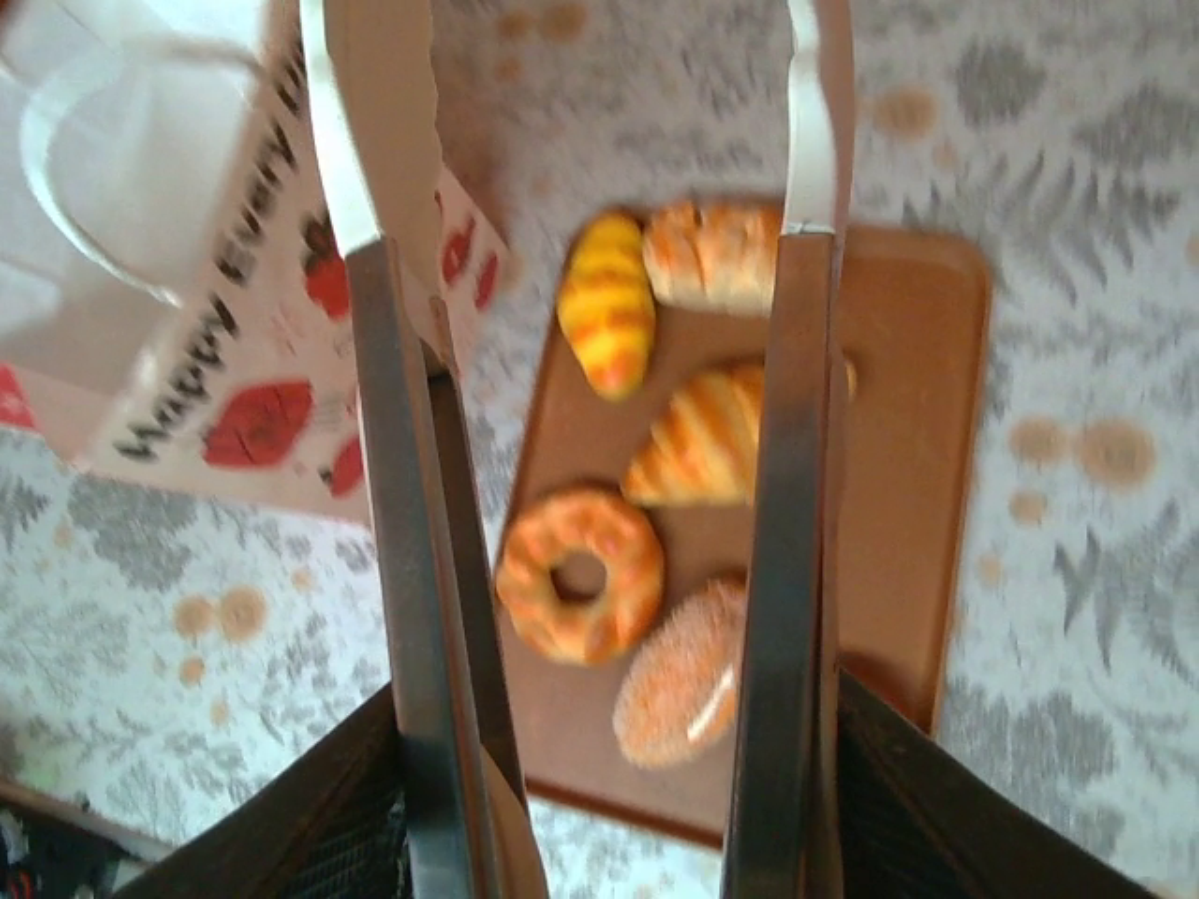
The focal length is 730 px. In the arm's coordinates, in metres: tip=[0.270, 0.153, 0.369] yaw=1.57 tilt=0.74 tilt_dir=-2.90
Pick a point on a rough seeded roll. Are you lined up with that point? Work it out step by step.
Rough seeded roll: at (677, 703)
Where the gripper would land if it went straight down: (744, 648)
Offset right in the picture ≈ -0.034 m
Offset up in the picture ≈ -0.027 m
Picture right, in the arm's axes = (cos(yaw), sin(yaw)) = (cos(1.57), sin(1.57)) = (0.001, 1.000)
Picture up, in the arm's axes = (-sin(yaw), cos(yaw)) = (-1.000, 0.001)
Move = offset right × picture right + offset up × picture up = -0.034 × (0.001, 1.000) + (-0.027) × (-1.000, 0.001) = (0.027, -0.034) m
Goal = tip + move = (0.270, 0.153) + (0.027, -0.034) = (0.297, 0.119) m
Distance to move = √(0.027² + (-0.034)²) = 0.043 m
Lined up (within 0.02 m)? 0.043 ≥ 0.02, so no
